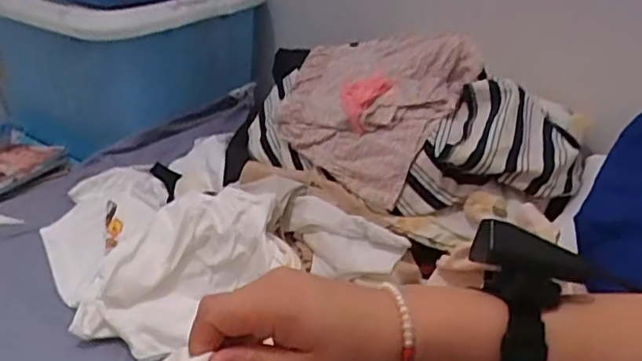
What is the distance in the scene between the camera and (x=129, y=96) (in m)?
1.254

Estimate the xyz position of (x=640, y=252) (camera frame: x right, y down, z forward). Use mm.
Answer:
(313, 70, 599)

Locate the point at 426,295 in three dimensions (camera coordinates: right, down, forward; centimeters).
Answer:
(6.8, 7.4, 39.2)

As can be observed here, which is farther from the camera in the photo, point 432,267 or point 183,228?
point 432,267

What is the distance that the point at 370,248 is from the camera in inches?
33.07

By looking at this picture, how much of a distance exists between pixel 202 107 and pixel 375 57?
1.587 feet

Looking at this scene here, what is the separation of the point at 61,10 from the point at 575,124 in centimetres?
88.8

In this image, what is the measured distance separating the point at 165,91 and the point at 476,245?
0.977 m

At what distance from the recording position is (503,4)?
840mm

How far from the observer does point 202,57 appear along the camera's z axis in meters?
1.280

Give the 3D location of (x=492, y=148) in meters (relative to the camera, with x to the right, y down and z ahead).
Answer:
(0.228, -0.042, 0.811)

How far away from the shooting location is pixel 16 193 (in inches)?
40.85

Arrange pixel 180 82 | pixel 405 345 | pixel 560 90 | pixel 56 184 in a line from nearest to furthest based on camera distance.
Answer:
1. pixel 405 345
2. pixel 560 90
3. pixel 56 184
4. pixel 180 82

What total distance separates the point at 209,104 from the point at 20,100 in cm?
47.0

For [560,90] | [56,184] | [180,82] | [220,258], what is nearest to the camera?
[220,258]

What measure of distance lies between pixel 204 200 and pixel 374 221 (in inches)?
9.54

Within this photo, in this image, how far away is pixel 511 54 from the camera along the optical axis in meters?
1.027

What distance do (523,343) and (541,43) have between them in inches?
29.80

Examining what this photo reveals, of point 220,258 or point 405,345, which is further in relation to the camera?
point 220,258

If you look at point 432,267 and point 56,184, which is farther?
point 56,184

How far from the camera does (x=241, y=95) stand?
54.42 inches

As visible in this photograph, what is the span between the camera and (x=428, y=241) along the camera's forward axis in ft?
2.809

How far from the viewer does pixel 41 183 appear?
107.6cm
